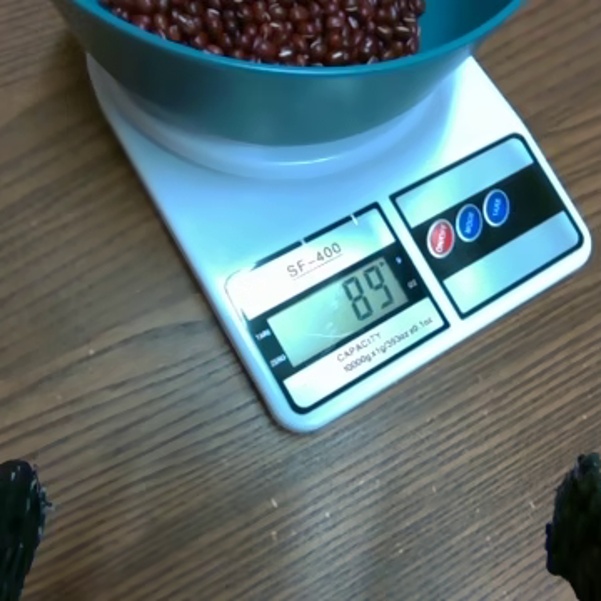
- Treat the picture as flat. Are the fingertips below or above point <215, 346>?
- below
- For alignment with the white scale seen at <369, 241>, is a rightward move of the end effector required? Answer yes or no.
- yes
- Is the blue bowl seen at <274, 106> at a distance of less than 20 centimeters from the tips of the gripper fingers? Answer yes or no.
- yes
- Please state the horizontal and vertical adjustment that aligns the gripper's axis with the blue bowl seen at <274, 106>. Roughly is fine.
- 1 centimeter left / 6 centimeters up
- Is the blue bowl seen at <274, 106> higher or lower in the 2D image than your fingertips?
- higher
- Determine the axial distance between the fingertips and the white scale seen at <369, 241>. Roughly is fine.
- roughly 12 centimeters
